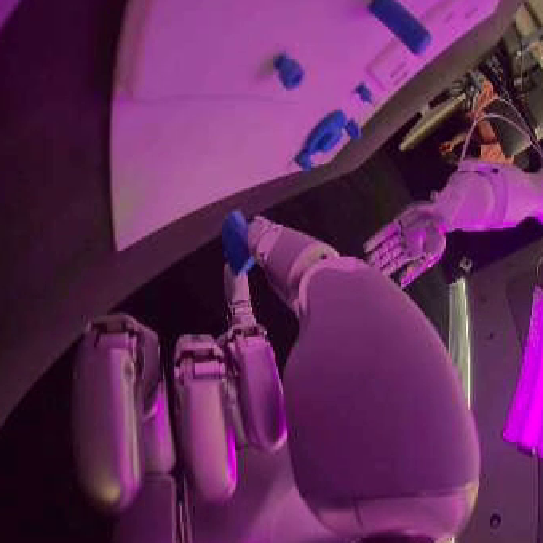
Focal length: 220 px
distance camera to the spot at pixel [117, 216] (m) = 0.13
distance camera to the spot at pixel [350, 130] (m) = 0.29
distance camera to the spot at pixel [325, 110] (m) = 0.22
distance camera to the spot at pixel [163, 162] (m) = 0.13
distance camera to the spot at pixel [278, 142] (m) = 0.22
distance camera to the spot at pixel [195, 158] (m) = 0.15
